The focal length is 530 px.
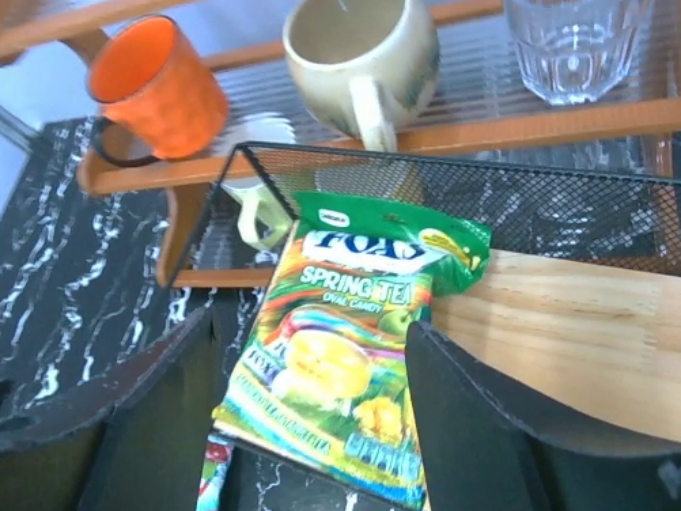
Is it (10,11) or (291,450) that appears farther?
(10,11)

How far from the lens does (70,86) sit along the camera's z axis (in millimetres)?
756

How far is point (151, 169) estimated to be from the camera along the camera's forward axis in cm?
46.6

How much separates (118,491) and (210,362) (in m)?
0.06

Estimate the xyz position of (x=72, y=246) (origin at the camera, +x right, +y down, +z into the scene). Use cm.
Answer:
(-36.2, -1.2, 69.9)

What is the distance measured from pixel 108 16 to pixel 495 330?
12.51 inches

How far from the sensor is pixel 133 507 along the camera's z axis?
0.08m

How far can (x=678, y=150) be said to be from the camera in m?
0.47

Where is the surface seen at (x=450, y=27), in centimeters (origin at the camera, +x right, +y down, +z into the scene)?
(8.5, -17.6, 41.6)

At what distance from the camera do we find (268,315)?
31.2cm

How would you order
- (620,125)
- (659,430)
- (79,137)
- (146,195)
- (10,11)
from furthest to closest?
1. (79,137)
2. (146,195)
3. (10,11)
4. (620,125)
5. (659,430)

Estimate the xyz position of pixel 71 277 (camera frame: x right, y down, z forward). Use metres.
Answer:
(-0.351, 0.029, 0.674)

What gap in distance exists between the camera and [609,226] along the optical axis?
43.3 centimetres

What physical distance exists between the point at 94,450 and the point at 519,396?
0.218ft

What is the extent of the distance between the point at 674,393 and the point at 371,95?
0.721ft

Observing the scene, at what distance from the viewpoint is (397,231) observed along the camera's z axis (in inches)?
12.10

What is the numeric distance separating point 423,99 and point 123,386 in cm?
30.9

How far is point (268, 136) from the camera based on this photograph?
452 mm

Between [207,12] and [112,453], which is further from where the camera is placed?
[207,12]

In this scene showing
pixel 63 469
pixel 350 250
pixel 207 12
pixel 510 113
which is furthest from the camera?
pixel 207 12

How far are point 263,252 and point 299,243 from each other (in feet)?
0.83

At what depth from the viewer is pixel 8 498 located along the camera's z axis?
0.05 metres
